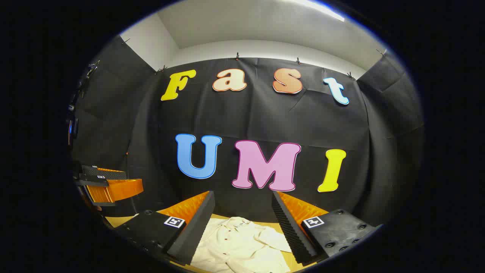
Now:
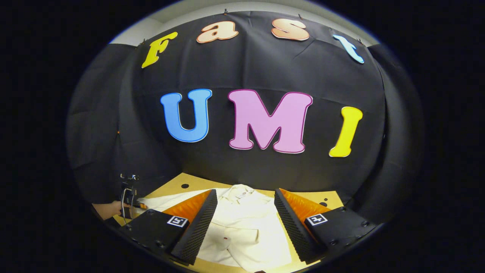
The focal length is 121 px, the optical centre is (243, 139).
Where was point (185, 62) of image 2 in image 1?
[202, 109]
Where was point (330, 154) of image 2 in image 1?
[319, 190]
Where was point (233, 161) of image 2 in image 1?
[234, 197]
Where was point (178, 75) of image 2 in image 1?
[194, 119]
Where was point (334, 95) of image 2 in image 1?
[319, 141]
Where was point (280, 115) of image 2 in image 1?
[275, 161]
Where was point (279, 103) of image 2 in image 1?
[274, 152]
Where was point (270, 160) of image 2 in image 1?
[266, 197]
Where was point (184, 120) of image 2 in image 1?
[195, 159]
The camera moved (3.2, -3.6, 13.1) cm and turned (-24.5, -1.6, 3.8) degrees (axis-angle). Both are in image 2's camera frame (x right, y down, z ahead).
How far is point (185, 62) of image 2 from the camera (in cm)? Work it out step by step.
In image 1: (202, 109)
Lens distortion: too large to triangulate
Estimated depth ~ 48.9 cm
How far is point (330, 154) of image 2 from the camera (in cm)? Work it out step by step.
In image 1: (319, 190)
Lens distortion: too large to triangulate
Estimated depth ~ 50.3 cm
